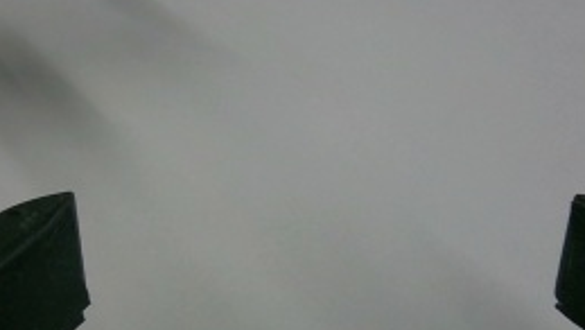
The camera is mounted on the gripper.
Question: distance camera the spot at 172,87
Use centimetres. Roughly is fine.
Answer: Roughly 25 cm from the viewpoint.

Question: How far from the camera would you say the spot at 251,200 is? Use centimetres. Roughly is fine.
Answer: I'd estimate 20 cm.

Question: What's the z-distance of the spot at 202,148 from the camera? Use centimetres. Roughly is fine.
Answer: About 22 cm from the camera.

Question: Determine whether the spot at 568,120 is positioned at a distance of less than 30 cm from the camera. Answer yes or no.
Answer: yes

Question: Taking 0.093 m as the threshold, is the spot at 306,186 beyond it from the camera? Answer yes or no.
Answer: yes

